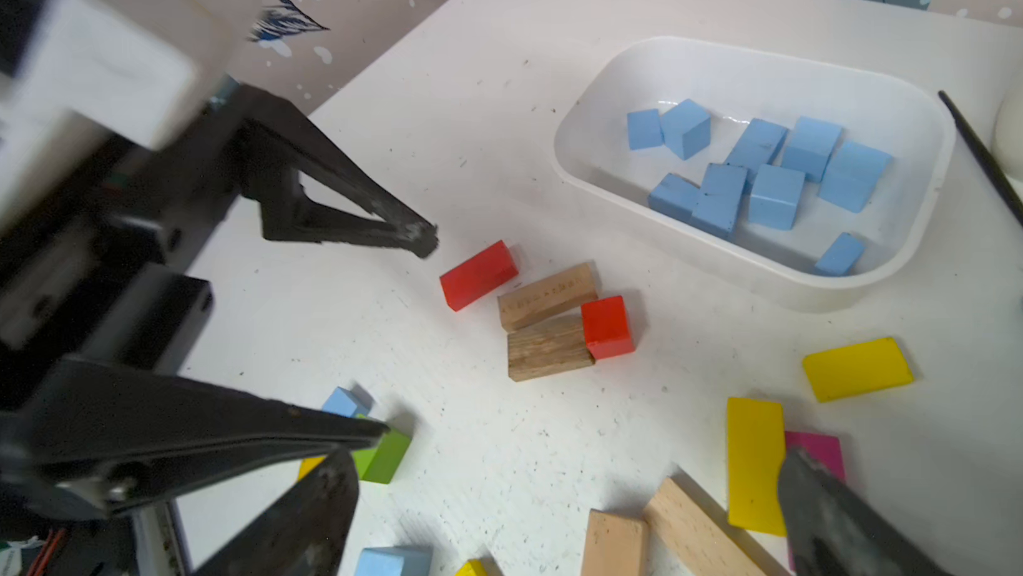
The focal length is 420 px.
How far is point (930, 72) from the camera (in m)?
0.352
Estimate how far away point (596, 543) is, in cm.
21.7
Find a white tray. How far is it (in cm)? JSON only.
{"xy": [743, 83], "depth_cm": 34.7}
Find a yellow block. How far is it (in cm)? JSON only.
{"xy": [756, 418], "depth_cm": 23.0}
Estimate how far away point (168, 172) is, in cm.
13.2
